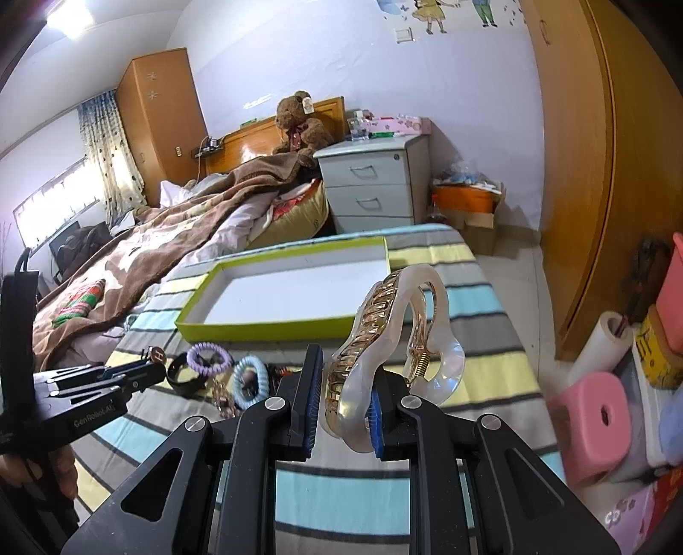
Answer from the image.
Q1. Determine whether the spot at (157, 108) or the spot at (310, 416) is closer to the camera.
A1. the spot at (310, 416)

Q2. Which object lies further away from the lens, the spot at (438, 115) or the spot at (211, 440)?
A2. the spot at (438, 115)

Q3. Q: distance between the spot at (157, 108) and the spot at (211, 440)?
A3. about 257.2 centimetres

Q4. If you measured straight from the spot at (216, 126) to the spot at (405, 299) with a ruler, what would you get?
A4. about 248.1 centimetres

Q5. Where along the depth axis is the spot at (216, 126), counting from the camera?
A5. about 181.3 centimetres

Q6. How far does the spot at (275, 160) lie from the point of view of this shot?
A6. about 118.2 centimetres

Q7. please estimate depth for the spot at (405, 299)
A7. about 11.2 centimetres

